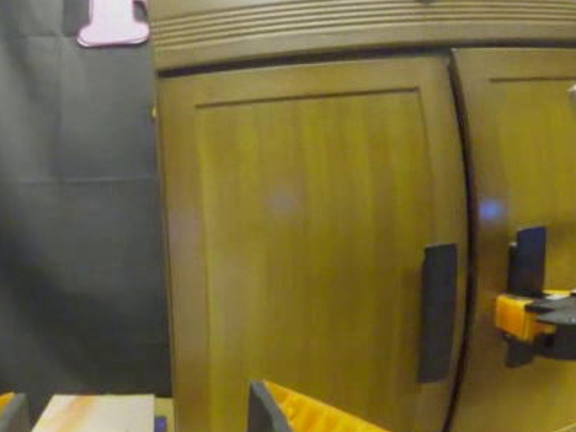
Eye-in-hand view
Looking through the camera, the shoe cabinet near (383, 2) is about 12.6 centimeters away.
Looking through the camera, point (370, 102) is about 12.9 centimeters away.
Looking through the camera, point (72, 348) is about 27.6 centimeters away.
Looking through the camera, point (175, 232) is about 12.9 centimeters away.
